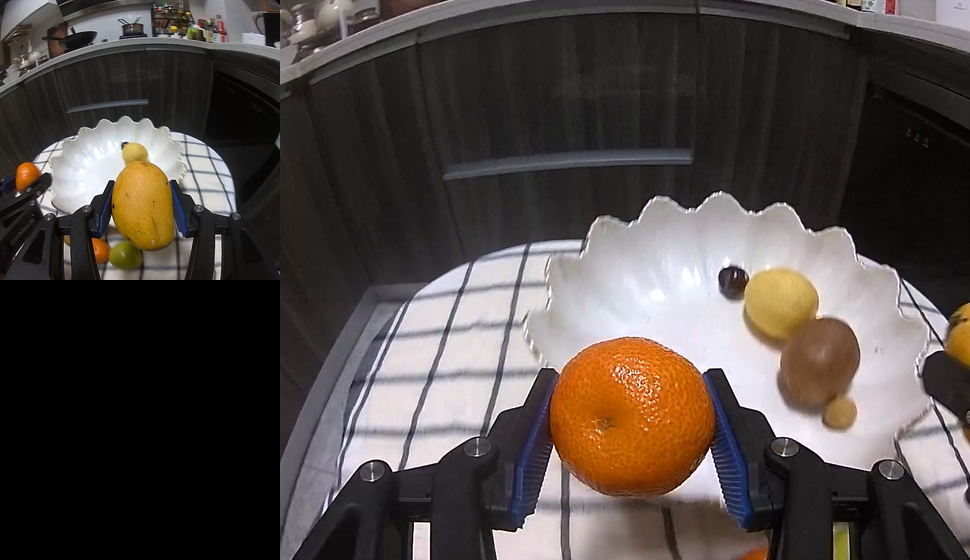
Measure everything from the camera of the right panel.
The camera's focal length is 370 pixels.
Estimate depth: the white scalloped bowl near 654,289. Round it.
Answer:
33 cm.
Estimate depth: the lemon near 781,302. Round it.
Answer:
26 cm.
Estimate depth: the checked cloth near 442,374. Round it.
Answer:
27 cm.
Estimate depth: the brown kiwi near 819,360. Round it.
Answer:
22 cm.
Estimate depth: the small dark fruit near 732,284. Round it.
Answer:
32 cm.
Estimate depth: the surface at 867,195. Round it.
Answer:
71 cm.
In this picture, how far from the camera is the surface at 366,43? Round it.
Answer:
54 cm.
